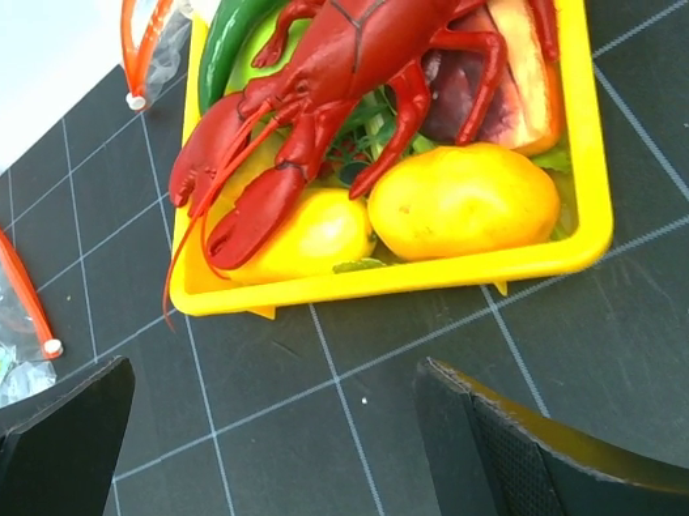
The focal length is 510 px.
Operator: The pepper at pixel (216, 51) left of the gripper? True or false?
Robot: true
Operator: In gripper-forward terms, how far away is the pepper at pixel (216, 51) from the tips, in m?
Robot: 0.232 metres
